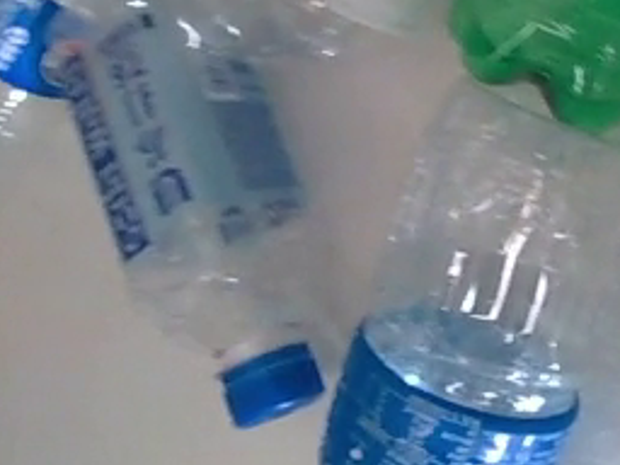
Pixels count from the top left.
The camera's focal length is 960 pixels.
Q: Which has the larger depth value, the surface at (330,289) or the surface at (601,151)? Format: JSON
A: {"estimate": "surface at (330,289)"}
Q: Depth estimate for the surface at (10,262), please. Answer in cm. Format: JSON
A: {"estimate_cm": 47.1}
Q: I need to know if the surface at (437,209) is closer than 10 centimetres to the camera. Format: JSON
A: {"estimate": false}
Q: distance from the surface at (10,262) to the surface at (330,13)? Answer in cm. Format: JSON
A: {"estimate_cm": 24.6}
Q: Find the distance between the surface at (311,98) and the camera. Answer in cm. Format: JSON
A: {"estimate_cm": 33.4}
